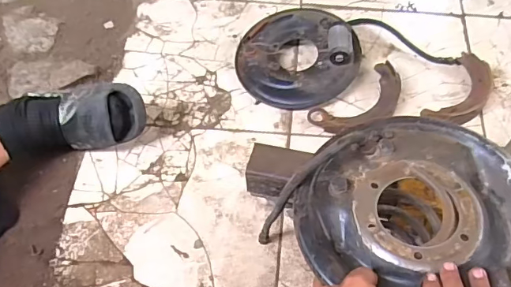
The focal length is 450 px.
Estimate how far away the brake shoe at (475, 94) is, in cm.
98.5
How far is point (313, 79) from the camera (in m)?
0.95
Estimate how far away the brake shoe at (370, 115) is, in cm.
96.3
